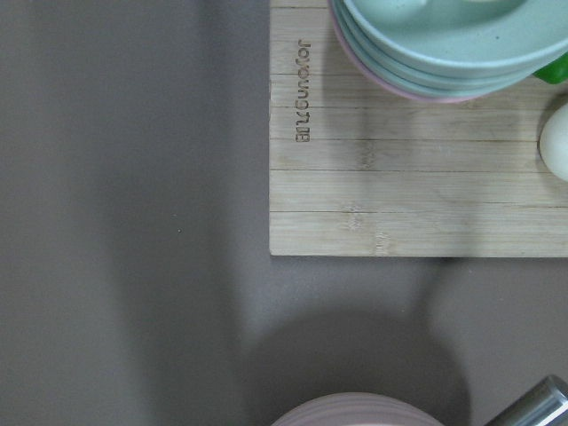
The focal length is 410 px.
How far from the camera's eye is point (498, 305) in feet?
1.054

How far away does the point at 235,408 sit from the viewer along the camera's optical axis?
334 millimetres

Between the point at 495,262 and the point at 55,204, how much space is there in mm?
342

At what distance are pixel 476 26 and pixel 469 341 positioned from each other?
232 mm

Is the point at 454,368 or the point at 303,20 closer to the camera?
the point at 303,20

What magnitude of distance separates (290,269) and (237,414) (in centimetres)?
12.9

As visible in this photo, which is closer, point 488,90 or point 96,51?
point 488,90

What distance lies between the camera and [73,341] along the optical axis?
328mm

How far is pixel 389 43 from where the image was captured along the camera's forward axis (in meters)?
0.182

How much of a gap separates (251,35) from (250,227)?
14.2 centimetres

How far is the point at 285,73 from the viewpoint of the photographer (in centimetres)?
28.9

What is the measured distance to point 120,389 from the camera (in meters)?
0.333

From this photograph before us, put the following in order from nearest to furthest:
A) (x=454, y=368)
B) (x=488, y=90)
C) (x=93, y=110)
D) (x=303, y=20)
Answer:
(x=488, y=90), (x=303, y=20), (x=93, y=110), (x=454, y=368)

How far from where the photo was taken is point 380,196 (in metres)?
0.300

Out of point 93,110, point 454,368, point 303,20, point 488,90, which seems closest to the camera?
point 488,90

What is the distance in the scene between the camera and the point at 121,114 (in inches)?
12.05

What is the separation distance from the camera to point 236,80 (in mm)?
302

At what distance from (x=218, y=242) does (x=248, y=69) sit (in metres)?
0.131

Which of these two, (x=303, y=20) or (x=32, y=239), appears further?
(x=32, y=239)

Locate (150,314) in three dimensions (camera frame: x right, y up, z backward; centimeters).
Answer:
(-10.7, -8.2, -32.5)

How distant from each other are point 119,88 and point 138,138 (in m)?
0.039

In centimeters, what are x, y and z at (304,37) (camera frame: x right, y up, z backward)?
(1.4, 12.1, -28.6)

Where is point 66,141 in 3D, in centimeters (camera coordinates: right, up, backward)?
(-16.5, 5.3, -30.9)
